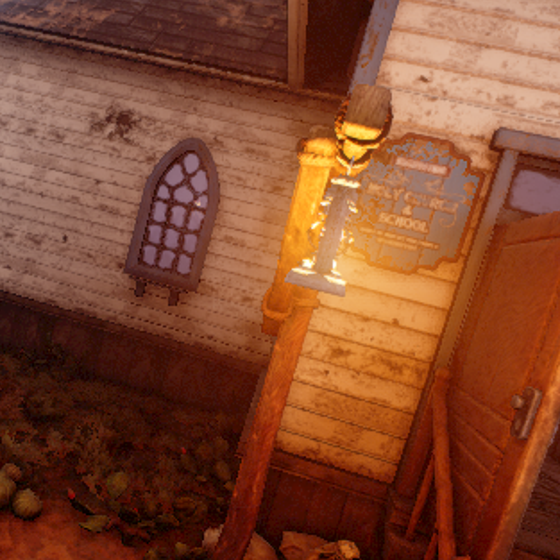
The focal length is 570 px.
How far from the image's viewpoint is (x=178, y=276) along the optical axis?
28.6ft

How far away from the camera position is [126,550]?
419cm

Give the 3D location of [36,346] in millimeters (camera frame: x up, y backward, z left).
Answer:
(-1092, -8881, 4036)

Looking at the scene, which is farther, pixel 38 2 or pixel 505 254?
pixel 38 2

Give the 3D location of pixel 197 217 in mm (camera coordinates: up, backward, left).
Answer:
(1998, -18690, 2778)

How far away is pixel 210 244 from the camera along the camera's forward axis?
8.74 metres

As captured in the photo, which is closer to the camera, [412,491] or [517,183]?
[412,491]

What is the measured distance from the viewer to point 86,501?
471 centimetres

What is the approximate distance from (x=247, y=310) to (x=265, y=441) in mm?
5202

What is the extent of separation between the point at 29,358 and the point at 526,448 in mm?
7052

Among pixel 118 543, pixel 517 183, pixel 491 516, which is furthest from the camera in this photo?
pixel 517 183

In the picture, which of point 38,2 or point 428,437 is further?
point 38,2

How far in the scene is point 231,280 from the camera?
873cm

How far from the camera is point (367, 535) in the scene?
15.9 ft

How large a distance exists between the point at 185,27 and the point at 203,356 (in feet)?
16.3

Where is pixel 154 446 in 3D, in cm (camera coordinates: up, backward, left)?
(-200, -657, 151)

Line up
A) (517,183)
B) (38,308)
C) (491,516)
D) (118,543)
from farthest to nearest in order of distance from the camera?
(517,183)
(38,308)
(118,543)
(491,516)

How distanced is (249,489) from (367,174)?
2.55 m

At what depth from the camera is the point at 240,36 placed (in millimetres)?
8877

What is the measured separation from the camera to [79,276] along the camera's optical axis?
28.8ft

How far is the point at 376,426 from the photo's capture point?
4.71 metres

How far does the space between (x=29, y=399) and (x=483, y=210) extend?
17.3ft

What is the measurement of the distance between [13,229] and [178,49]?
3761mm
